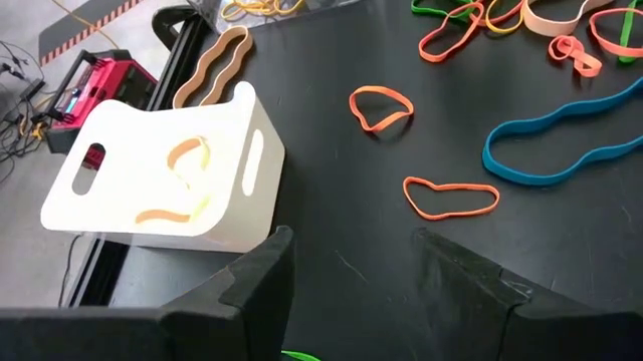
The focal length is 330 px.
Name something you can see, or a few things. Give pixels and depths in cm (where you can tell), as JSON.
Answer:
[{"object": "white basket", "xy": [165, 171], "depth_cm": 36.3}, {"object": "long blue band", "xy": [563, 135]}]

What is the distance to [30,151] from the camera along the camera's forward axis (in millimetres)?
2023

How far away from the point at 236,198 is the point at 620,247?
26.6cm

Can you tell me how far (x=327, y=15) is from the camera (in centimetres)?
40.8

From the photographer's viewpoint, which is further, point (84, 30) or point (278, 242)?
point (84, 30)

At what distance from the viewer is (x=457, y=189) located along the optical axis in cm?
26.5

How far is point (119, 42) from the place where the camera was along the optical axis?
7.433ft

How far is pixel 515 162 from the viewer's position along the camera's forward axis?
0.851ft

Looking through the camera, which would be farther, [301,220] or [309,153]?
[309,153]

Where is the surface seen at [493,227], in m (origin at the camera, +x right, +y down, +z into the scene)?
(0.128, 0.033, 0.245)

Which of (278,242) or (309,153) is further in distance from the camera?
(309,153)

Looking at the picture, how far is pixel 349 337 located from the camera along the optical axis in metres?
0.243

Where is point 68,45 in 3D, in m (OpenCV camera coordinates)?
(-1.971, -1.066, 2.482)

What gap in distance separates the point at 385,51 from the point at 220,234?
0.257 m

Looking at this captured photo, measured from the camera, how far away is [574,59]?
28.0cm

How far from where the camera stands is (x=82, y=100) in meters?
1.353

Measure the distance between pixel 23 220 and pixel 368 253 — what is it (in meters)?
2.257

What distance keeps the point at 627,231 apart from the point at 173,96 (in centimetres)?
47.4
